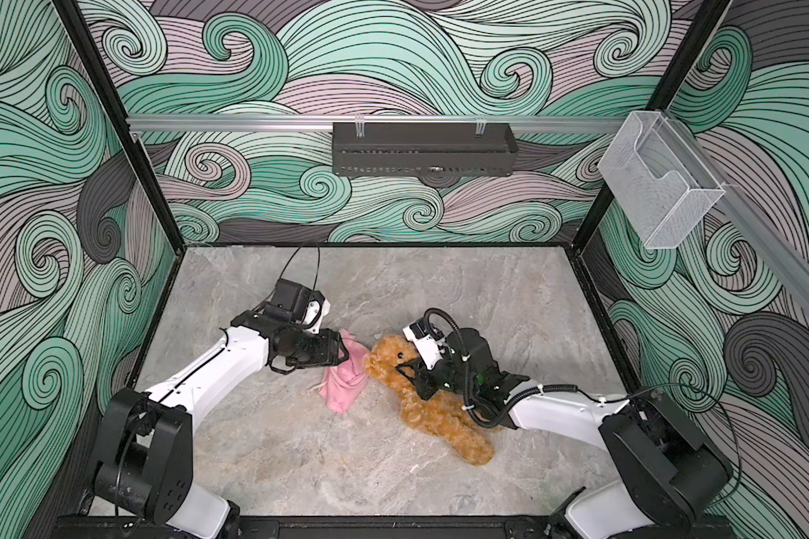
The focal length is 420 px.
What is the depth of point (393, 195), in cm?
114.0
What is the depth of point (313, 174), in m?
1.10
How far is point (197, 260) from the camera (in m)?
1.20
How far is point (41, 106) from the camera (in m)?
0.74
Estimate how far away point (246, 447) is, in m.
0.86
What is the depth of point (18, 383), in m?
0.70
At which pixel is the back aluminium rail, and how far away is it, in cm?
(475, 123), 95.2 cm
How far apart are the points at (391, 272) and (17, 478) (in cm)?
88.0
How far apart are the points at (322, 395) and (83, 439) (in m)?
0.49
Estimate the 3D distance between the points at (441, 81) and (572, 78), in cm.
28.0
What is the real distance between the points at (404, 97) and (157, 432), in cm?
81.9
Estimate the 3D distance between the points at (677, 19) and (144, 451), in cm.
115.8
